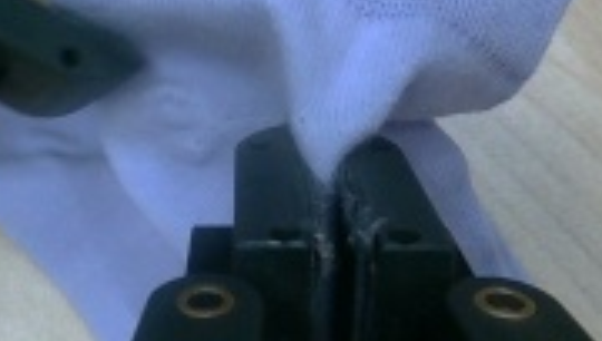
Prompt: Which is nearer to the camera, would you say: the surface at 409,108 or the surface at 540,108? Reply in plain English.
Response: When the surface at 409,108 and the surface at 540,108 are compared by distance to the camera, the closer is the surface at 409,108.

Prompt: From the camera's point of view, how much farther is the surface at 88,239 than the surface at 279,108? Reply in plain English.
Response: The offset in depth of the surface at 88,239 relative to the surface at 279,108 is 4.8cm.

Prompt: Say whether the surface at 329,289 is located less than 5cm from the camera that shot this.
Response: No.

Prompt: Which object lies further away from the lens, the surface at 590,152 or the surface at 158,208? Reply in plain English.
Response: Of the surface at 590,152 and the surface at 158,208, the camera is farther from the surface at 590,152.

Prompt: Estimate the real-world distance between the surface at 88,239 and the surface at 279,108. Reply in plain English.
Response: The vector from the surface at 88,239 to the surface at 279,108 has a length of 6.8cm.

